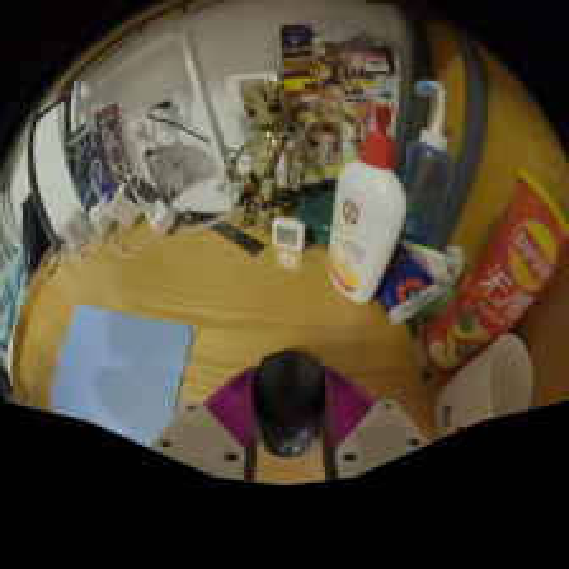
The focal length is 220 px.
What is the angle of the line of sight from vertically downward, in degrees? 39
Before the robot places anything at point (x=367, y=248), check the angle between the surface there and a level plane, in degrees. 90
